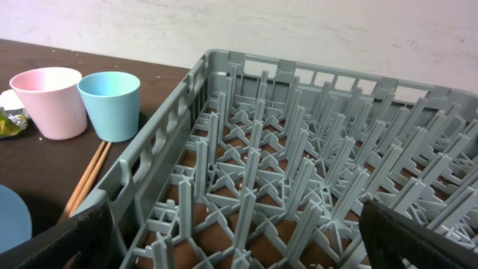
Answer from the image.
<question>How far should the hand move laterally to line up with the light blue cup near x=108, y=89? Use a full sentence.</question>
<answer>Laterally, the light blue cup near x=108, y=89 lies away from the gripper tips by 190 millimeters to the left.</answer>
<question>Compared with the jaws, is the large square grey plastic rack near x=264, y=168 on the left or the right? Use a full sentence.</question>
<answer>From the hand's current position, the large square grey plastic rack is to the right.</answer>
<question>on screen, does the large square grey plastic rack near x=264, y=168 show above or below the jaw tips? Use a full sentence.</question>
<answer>The large square grey plastic rack near x=264, y=168 appears above the jaw tips in the image.</answer>
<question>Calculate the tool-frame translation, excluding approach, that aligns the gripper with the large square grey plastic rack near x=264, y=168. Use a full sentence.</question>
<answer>To center the large square grey plastic rack near x=264, y=168 on the tool axis, the gripper moves 38 millimeters to the right and 115 millimeters down.</answer>
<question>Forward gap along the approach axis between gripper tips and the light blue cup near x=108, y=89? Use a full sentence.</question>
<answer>The axial distance from the jaws to the light blue cup near x=108, y=89 is 276 millimeters.</answer>
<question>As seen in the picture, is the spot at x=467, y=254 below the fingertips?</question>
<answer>Yes.</answer>
